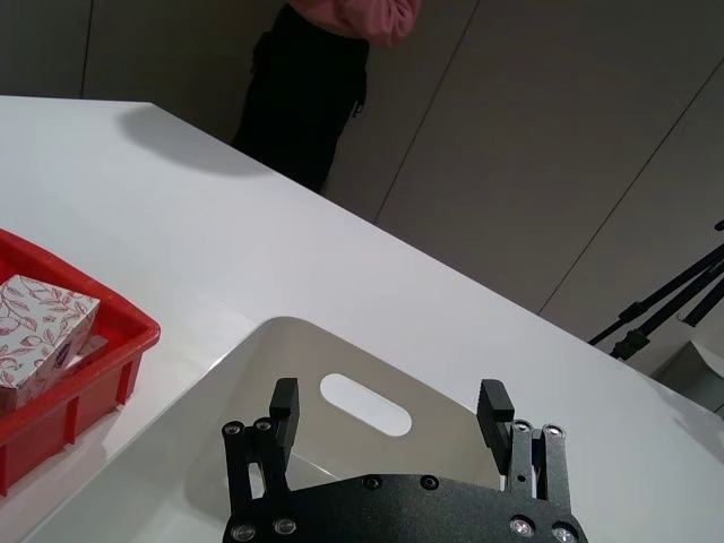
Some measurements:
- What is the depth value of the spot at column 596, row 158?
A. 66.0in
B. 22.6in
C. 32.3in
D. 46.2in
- A
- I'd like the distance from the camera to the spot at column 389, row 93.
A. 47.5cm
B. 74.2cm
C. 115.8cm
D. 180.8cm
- D
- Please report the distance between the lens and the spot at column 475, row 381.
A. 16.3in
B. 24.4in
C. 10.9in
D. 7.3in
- B
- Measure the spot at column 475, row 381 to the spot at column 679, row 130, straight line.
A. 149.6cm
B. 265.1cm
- A
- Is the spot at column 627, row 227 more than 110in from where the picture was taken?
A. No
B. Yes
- A
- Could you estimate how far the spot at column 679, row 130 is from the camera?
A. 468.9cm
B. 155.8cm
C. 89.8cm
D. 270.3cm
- B
